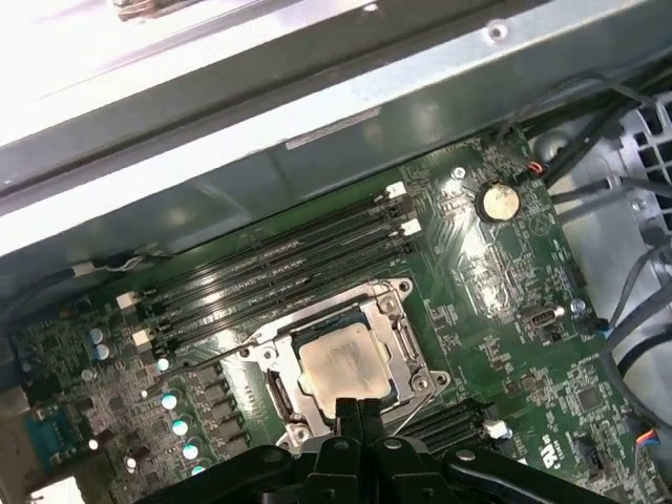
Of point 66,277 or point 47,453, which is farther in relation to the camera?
point 47,453

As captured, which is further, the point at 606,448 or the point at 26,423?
the point at 606,448

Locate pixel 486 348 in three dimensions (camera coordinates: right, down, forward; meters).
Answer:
(0.085, 0.051, 0.232)

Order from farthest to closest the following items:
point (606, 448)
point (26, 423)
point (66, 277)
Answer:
point (606, 448)
point (26, 423)
point (66, 277)

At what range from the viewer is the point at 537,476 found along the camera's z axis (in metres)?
0.098

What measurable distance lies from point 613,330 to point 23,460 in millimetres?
306

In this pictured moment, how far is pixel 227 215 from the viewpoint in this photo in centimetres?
19.1

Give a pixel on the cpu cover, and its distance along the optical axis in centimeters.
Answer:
(399, 334), 22.3 centimeters

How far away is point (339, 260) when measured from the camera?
0.746 ft

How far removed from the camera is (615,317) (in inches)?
8.70

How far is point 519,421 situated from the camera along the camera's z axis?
23.2 cm

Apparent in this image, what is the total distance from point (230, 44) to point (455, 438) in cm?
26.3

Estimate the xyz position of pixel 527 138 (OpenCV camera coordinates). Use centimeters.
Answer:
(11.6, -7.1, 24.8)

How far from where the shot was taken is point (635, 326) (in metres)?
0.198

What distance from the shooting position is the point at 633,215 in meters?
0.249

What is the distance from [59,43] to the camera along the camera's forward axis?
9.74 inches

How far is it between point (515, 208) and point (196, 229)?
0.546ft

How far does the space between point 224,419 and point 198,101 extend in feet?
0.624
